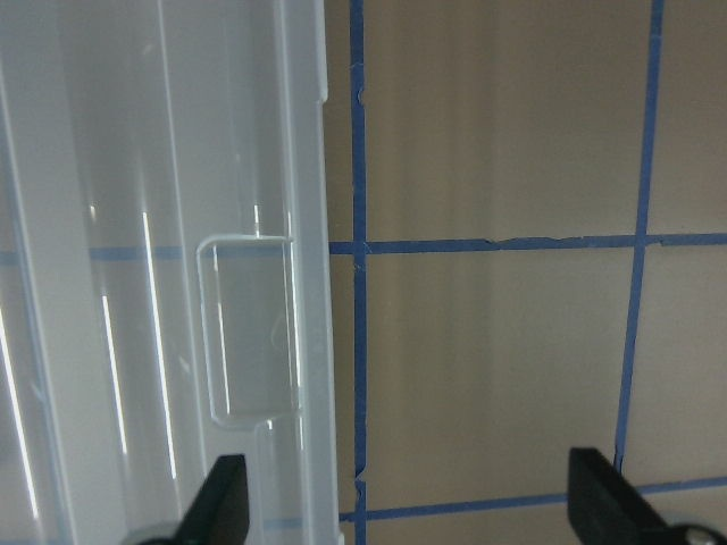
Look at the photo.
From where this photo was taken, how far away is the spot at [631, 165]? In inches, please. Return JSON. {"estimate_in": 17.1}
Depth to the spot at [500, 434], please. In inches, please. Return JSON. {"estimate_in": 18.5}
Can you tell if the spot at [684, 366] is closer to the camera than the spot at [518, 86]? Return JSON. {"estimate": false}
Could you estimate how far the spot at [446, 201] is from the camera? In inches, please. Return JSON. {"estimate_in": 16.6}
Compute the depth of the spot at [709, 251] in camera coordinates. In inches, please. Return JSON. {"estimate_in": 18.1}
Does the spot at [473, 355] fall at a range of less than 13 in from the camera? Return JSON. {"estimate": false}
